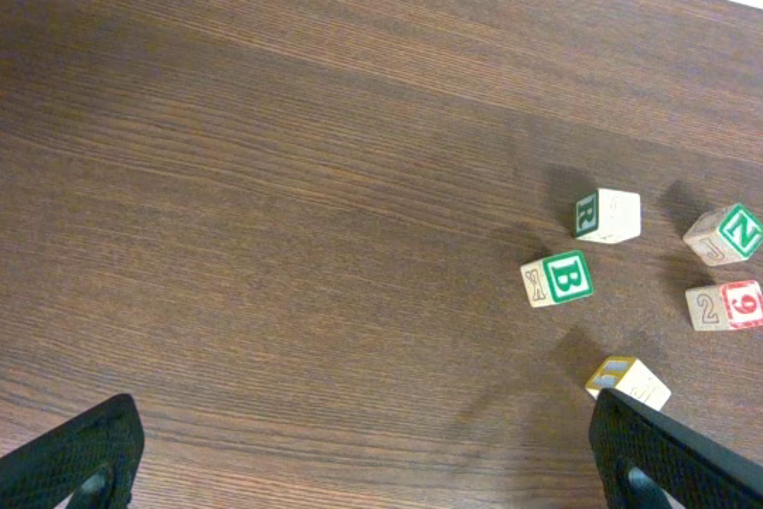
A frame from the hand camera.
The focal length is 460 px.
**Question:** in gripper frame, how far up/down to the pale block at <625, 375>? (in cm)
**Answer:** down 12.2

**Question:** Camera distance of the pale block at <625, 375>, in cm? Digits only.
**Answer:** 28.8

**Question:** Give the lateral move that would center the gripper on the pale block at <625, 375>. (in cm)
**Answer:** right 16.2

